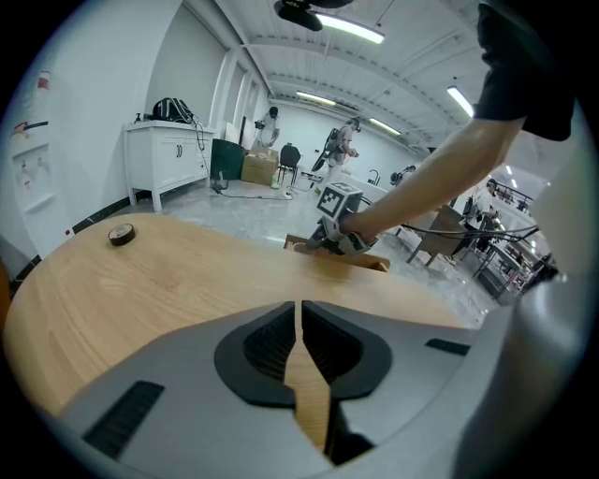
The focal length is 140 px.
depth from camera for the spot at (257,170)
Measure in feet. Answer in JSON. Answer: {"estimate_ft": 7.6}
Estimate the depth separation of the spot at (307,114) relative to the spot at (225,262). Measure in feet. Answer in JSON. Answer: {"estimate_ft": 12.0}
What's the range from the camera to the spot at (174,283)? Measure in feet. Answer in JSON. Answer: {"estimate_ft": 0.5}
